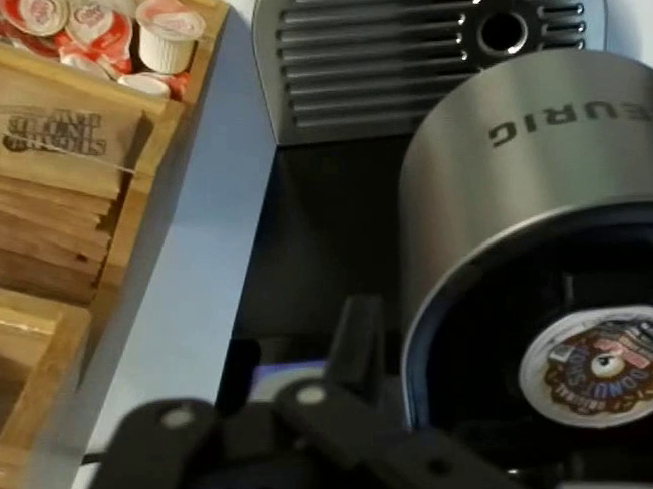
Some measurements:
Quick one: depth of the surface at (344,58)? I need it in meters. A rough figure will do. ~0.42 m
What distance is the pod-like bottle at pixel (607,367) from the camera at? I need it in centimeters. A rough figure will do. ~21 cm
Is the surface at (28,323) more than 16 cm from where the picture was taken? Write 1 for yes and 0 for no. 1
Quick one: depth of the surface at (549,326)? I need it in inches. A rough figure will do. ~8 in
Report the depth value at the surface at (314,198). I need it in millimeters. ~409 mm
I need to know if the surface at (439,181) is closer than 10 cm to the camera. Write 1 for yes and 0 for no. 0
